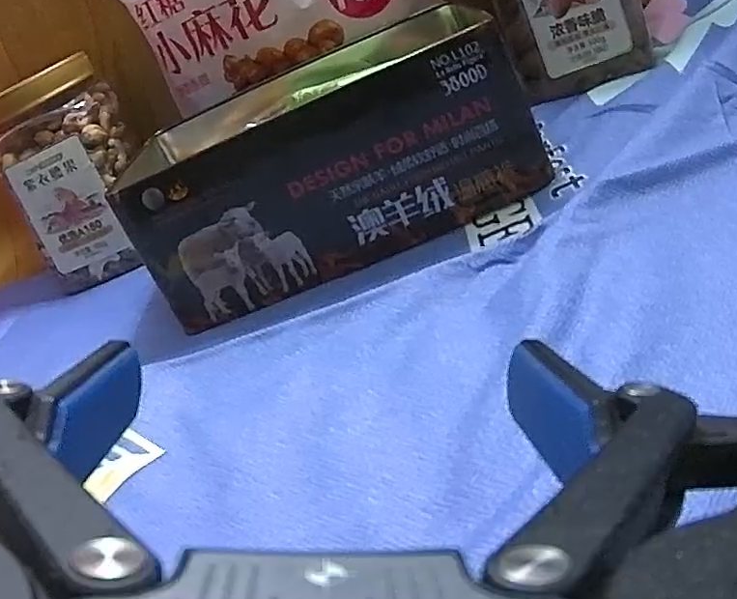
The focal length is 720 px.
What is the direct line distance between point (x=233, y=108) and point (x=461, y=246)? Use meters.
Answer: The straight-line distance between point (x=233, y=108) and point (x=461, y=246) is 0.169 m.
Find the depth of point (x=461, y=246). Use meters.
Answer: The camera sees point (x=461, y=246) at a depth of 0.302 m.
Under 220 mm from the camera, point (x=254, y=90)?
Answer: No
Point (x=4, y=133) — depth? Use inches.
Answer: Point (x=4, y=133) lies at roughly 16.6 in from the camera.
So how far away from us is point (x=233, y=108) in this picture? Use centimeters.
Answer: Measured from the camera, point (x=233, y=108) is 39.1 cm away.
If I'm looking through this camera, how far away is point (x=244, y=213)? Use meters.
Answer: Point (x=244, y=213) lies at roughly 0.297 m from the camera.
